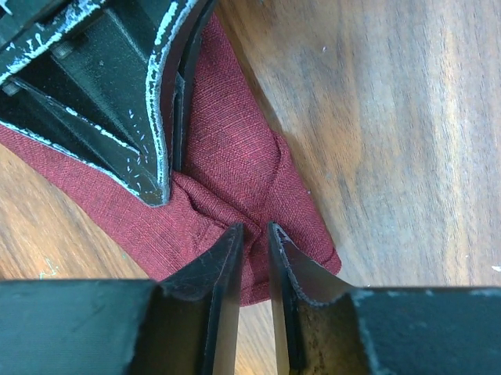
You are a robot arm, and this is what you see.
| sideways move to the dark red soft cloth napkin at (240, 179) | Left: 0.6 cm. |
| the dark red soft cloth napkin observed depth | 14.6 cm. |
